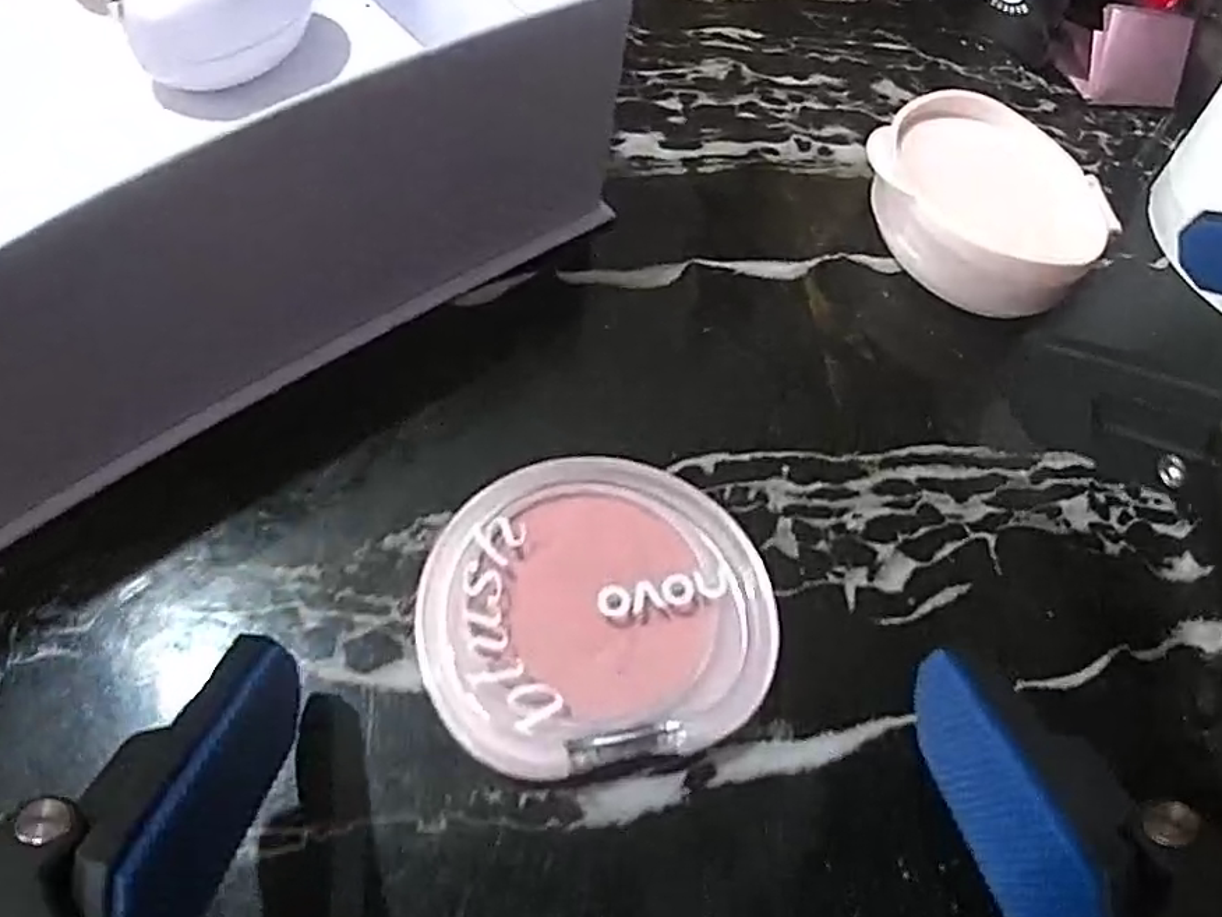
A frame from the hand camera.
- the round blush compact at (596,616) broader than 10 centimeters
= no
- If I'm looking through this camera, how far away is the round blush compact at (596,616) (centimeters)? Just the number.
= 12.7
